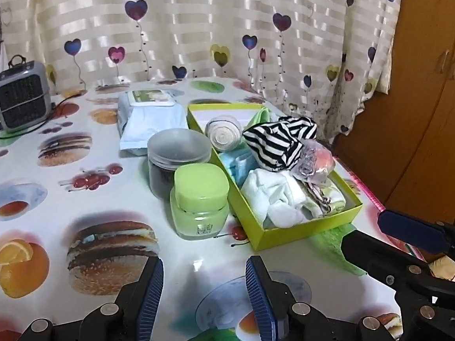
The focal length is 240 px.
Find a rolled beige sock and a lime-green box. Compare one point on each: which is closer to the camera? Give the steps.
Rolled beige sock: at (223, 134), depth ≈ 29.5 cm
Lime-green box: at (306, 234), depth ≈ 24.4 cm
Comparison: 24.4 < 29.5
Closer to the camera: lime-green box
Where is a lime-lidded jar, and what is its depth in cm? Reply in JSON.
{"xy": [200, 204], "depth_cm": 20.3}
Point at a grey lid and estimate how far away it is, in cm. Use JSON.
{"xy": [178, 157], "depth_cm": 23.7}
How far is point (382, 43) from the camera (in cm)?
58.1
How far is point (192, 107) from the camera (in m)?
0.398
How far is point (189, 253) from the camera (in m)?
0.228
